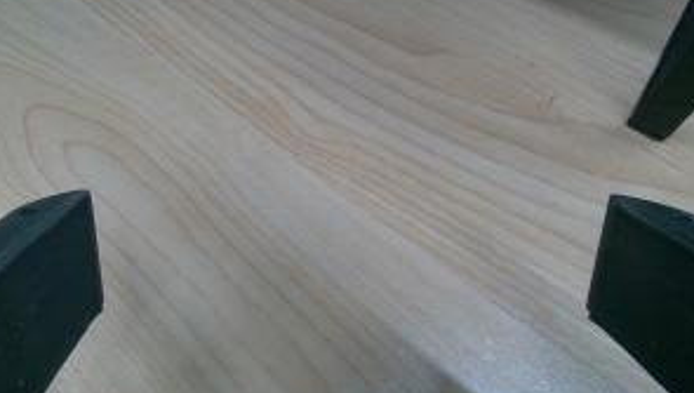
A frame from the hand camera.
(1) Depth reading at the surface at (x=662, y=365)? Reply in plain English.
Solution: Relative to the camera, the surface at (x=662, y=365) sits at a depth of 8.8 centimetres.
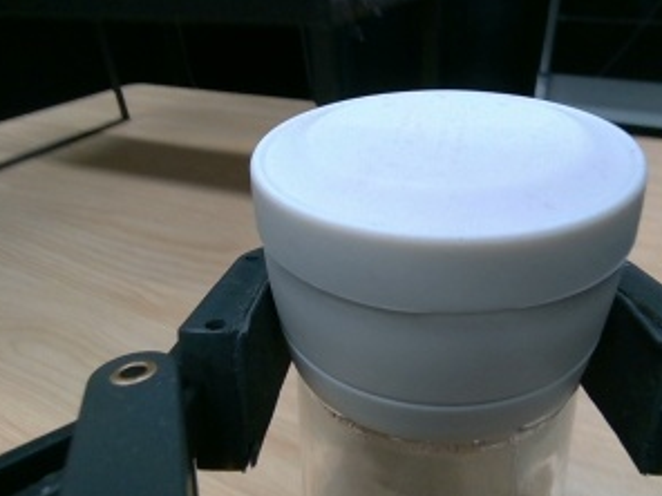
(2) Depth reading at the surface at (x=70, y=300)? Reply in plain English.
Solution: Relative to the camera, the surface at (x=70, y=300) sits at a depth of 28.8 centimetres.
